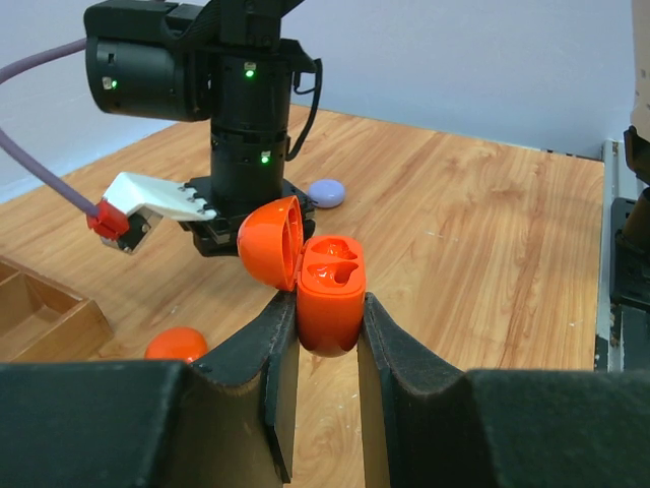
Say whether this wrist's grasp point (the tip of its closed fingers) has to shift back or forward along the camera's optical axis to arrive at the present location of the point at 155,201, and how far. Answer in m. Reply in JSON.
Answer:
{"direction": "forward", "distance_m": 0.118}

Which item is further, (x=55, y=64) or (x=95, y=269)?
(x=55, y=64)

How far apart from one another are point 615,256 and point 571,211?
0.313 feet

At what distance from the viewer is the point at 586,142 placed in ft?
2.207

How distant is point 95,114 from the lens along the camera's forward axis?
63.5cm

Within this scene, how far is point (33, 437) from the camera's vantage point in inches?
1.19

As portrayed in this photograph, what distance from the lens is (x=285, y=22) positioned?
0.820 meters

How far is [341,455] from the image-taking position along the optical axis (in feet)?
0.883

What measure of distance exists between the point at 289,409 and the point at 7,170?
0.647 metres

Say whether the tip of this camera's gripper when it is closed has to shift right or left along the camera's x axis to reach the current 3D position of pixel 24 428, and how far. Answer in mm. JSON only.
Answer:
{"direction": "left", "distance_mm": 23}

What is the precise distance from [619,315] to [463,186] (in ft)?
0.822

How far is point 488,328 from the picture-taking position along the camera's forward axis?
13.86 inches

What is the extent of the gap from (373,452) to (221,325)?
0.297 meters

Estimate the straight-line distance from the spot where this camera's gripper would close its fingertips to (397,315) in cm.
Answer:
23.1

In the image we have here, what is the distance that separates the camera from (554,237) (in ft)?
1.489

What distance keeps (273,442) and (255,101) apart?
0.753 ft

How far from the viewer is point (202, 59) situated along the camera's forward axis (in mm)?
251

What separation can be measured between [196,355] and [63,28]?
0.543m

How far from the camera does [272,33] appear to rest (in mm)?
239

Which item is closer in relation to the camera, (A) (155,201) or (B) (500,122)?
(A) (155,201)

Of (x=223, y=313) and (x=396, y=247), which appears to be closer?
(x=223, y=313)

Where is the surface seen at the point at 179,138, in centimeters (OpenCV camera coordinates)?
(-26.5, -19.0, 68.9)

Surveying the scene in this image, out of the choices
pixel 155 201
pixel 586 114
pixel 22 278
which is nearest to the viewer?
pixel 155 201

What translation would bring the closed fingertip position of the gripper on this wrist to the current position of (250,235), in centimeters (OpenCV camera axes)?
(-2.3, -2.2, -3.4)

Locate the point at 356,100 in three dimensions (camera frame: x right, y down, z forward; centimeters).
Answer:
(5.4, -31.2, 84.0)

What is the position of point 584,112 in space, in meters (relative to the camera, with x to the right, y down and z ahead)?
(0.419, -0.224, 0.649)

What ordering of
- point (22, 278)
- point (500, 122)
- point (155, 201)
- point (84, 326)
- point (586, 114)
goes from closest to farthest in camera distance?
point (155, 201)
point (84, 326)
point (22, 278)
point (586, 114)
point (500, 122)
